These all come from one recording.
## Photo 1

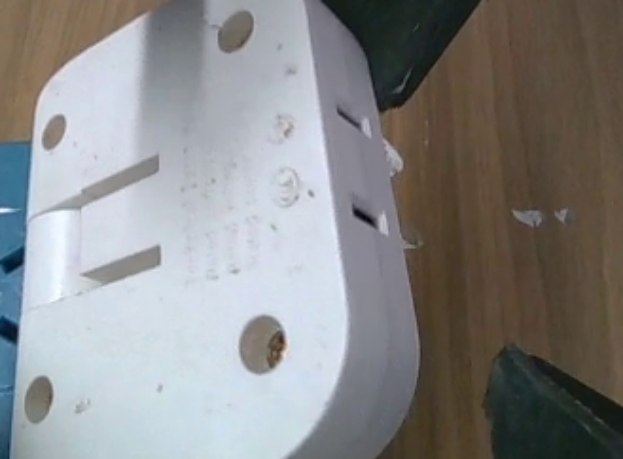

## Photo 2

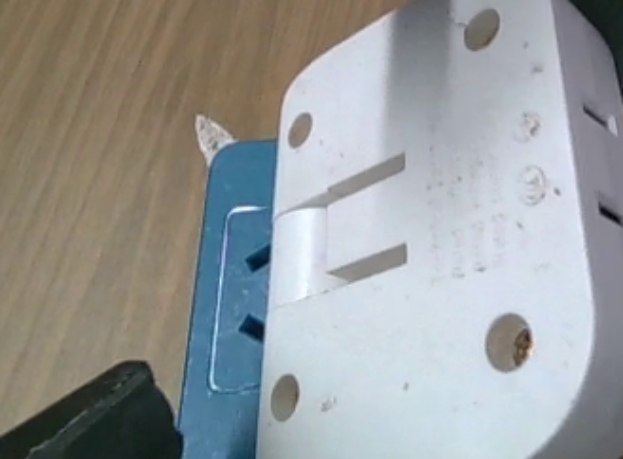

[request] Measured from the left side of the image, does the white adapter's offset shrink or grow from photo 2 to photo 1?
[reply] Shrink.
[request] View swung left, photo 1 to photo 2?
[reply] Yes.
